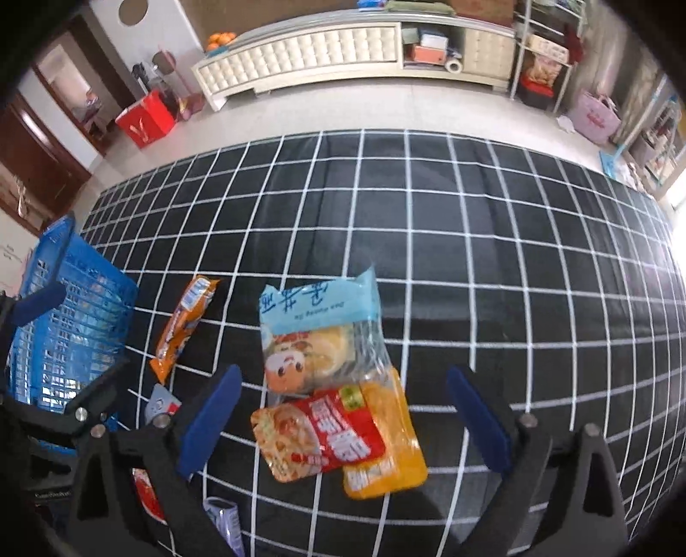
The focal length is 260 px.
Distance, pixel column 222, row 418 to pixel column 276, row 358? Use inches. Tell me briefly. Roughly 2.9 inches.
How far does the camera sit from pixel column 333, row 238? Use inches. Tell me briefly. Around 8.7 inches.
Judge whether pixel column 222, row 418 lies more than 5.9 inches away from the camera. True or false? False.
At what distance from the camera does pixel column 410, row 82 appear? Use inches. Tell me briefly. Maybe 39.4 inches.
